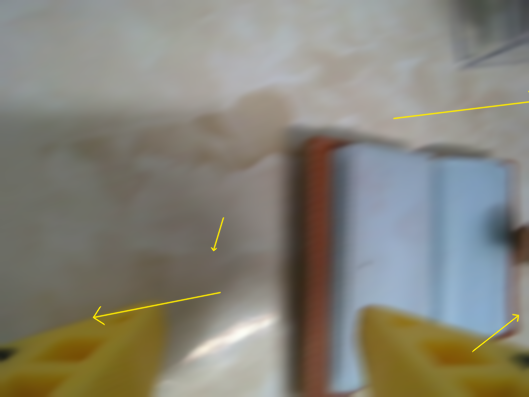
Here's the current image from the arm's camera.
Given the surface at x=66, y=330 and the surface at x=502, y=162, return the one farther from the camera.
The surface at x=502, y=162

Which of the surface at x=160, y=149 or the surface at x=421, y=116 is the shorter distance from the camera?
The surface at x=160, y=149

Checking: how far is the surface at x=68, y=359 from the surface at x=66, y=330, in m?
0.006 meters

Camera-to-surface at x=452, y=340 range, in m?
0.071 meters

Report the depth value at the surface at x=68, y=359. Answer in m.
0.072 meters

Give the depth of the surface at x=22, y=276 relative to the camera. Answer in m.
0.081 meters

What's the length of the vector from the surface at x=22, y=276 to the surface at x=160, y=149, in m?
0.049 meters

